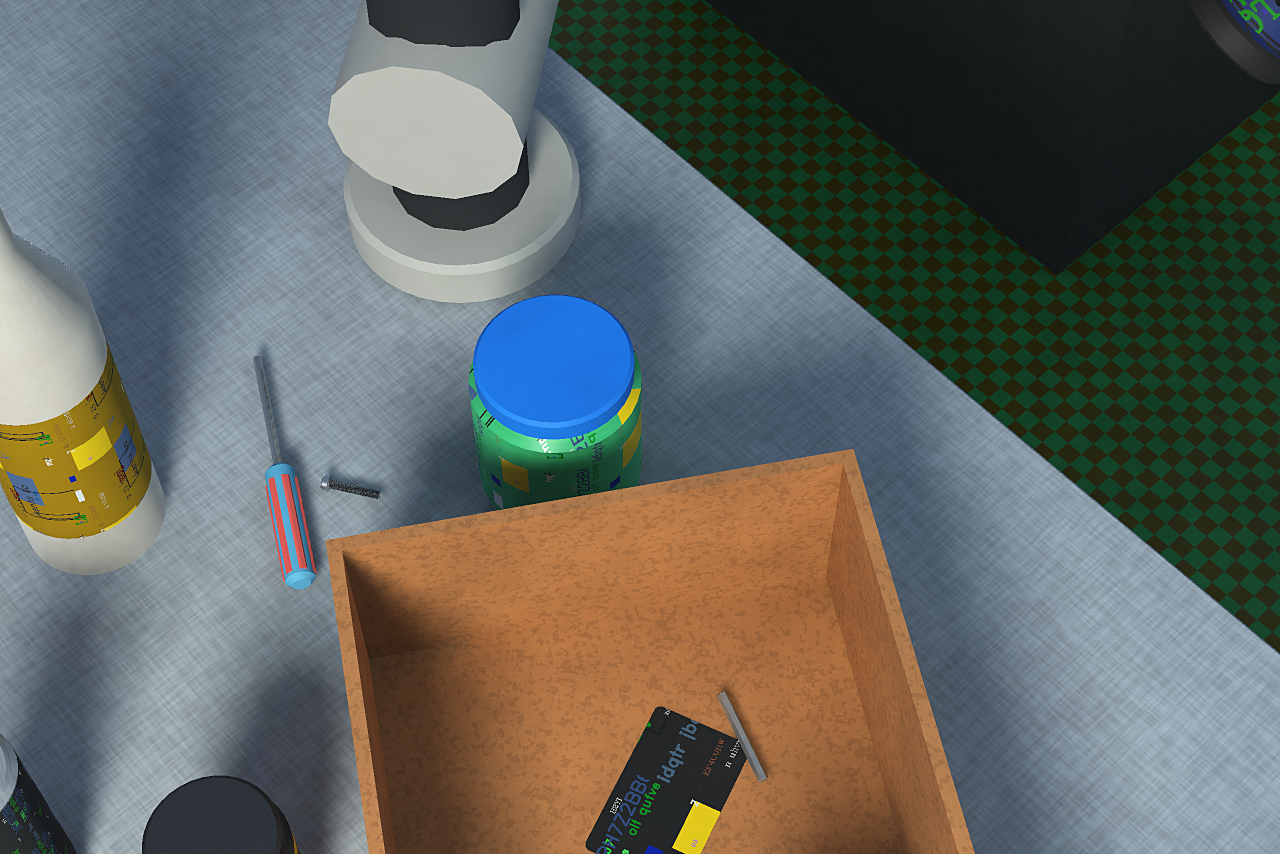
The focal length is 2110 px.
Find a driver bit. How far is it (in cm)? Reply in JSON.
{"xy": [742, 737], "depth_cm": 107.4}
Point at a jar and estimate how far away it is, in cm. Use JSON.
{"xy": [555, 402], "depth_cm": 106.4}
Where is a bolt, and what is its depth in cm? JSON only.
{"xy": [349, 488], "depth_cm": 115.6}
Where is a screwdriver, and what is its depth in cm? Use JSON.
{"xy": [285, 504], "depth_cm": 113.9}
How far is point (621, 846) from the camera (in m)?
1.048
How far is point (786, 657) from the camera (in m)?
1.105
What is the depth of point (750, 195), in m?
2.320
